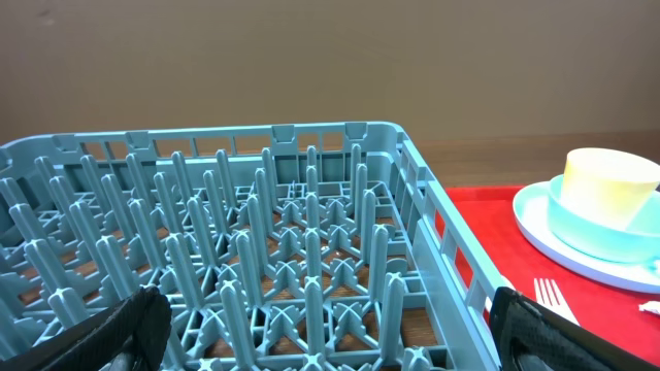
To back away from the cup at pixel (608, 186), should the gripper move toward the right or left side of the image?
left
Does the cup at pixel (608, 186) come after or before the image centre in a left-to-right scan?
after
